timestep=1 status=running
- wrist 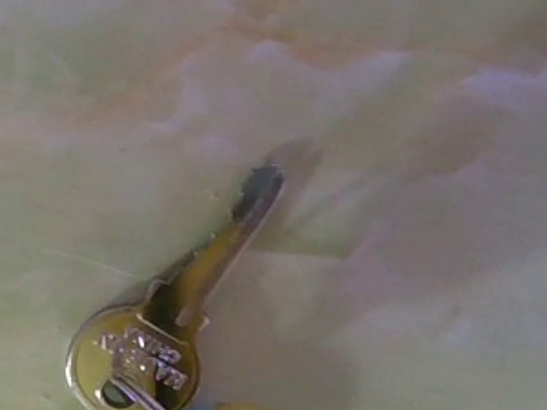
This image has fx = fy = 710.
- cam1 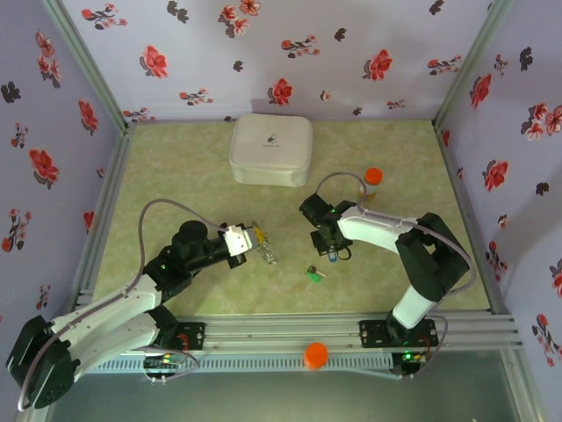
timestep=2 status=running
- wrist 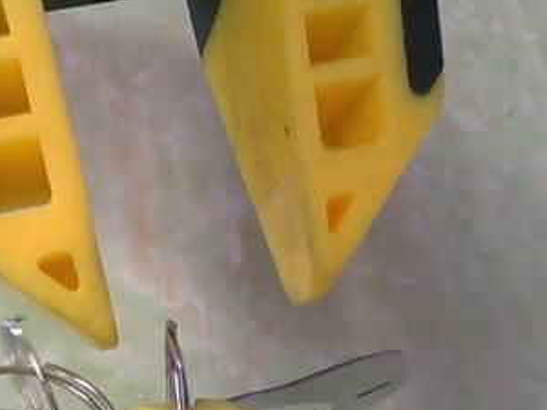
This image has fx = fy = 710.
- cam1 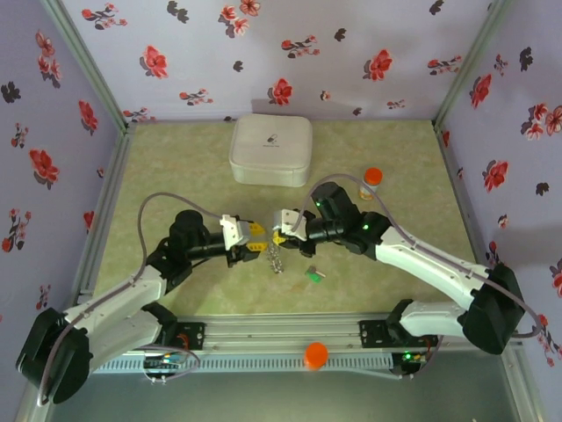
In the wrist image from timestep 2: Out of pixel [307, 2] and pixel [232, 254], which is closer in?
pixel [307, 2]
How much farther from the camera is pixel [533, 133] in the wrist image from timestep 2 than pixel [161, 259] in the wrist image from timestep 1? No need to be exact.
317 millimetres
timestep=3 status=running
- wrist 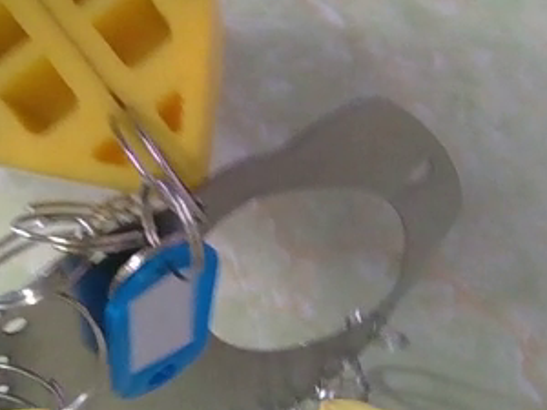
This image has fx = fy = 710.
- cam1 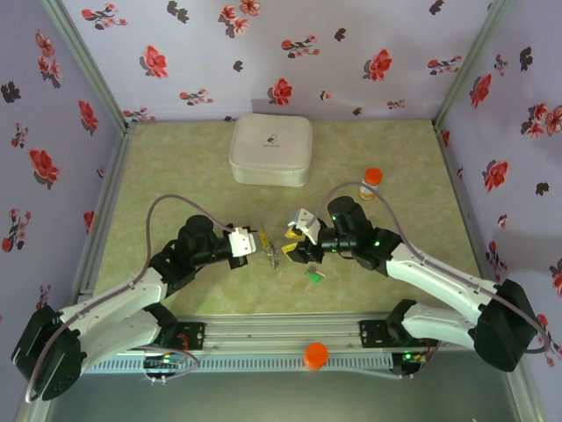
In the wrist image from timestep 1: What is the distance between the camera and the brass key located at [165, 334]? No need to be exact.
98 millimetres
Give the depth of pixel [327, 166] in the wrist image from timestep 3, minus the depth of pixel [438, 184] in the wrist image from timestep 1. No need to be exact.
228 millimetres
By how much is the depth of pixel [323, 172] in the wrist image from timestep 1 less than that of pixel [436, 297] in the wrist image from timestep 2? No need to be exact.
248 millimetres
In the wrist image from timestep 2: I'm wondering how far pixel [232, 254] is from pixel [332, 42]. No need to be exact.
222 millimetres
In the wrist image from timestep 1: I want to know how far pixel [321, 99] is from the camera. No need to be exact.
95 millimetres
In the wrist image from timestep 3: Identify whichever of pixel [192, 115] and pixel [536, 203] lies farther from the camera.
pixel [536, 203]
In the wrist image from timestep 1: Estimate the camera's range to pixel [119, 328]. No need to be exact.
96 millimetres
